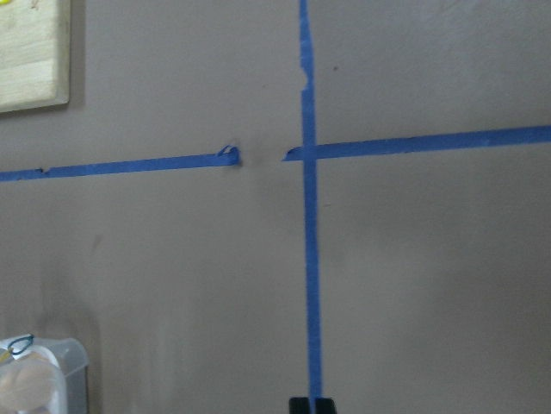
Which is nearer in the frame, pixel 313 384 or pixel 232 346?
pixel 313 384

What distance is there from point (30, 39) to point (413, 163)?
0.36 metres

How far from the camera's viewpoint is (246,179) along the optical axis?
30.0 cm

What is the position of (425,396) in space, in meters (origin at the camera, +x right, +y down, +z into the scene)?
(0.095, 0.121, 0.252)

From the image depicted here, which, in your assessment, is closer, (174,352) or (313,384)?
(313,384)

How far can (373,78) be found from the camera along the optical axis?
266 millimetres

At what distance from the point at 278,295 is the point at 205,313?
65mm

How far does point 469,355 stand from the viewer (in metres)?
0.24

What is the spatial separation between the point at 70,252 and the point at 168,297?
113mm

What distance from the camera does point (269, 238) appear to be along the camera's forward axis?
29.2cm

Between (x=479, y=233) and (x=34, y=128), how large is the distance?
1.295ft

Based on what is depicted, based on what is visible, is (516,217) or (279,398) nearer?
(516,217)

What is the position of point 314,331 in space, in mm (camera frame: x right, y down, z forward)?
(27, 88, 279)

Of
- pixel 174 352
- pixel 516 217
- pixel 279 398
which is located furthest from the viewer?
pixel 174 352

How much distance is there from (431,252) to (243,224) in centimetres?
13.3

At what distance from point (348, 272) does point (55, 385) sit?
25.4 cm

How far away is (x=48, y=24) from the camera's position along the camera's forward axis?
35.6 cm

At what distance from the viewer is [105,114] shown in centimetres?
35.0

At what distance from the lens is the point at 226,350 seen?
305 mm

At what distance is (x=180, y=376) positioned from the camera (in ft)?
1.05

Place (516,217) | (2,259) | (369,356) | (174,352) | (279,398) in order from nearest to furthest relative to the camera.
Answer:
(516,217) → (369,356) → (279,398) → (174,352) → (2,259)

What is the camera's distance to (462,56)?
246 mm

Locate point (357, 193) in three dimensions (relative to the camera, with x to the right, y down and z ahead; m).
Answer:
(0.055, -0.008, 0.269)
